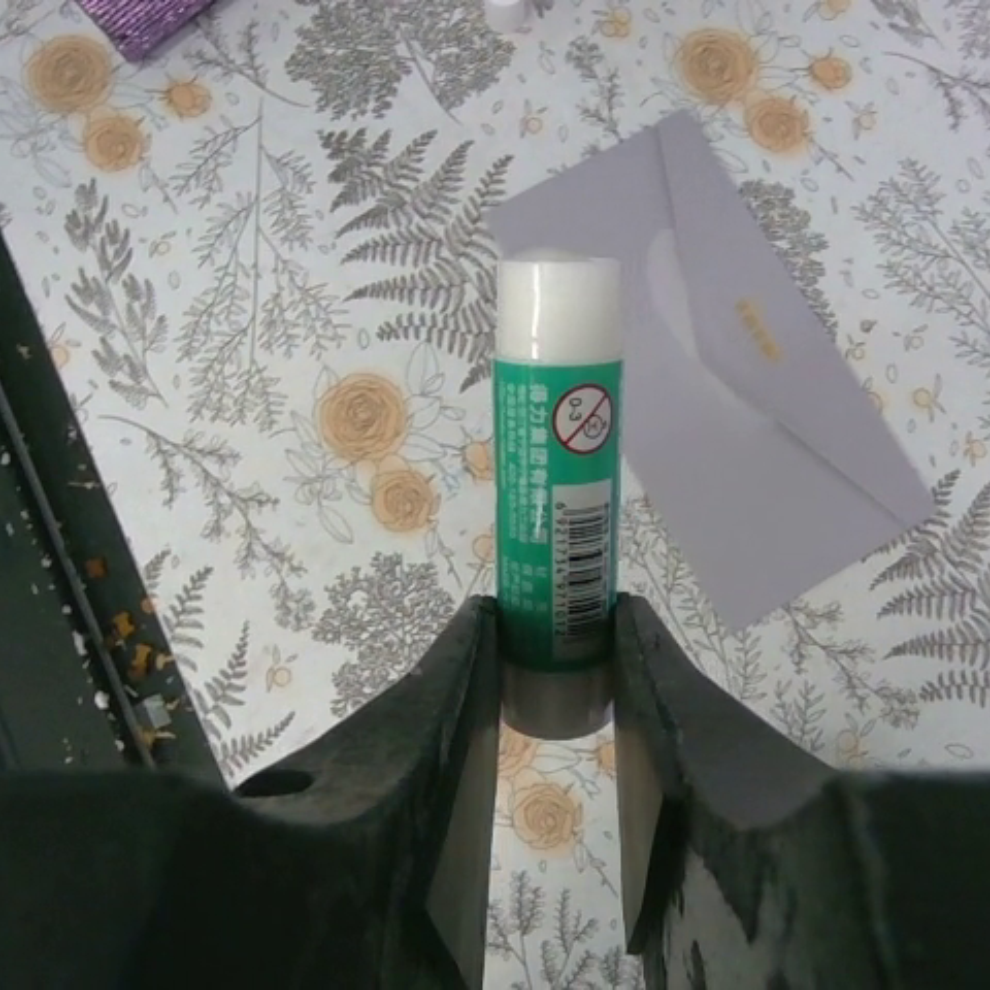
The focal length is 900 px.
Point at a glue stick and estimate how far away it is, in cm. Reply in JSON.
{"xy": [562, 349], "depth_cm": 12.2}
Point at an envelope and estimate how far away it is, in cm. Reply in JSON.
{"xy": [786, 489], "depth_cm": 39.6}
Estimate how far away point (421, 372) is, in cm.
39.7
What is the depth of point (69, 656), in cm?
37.3
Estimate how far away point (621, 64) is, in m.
0.42
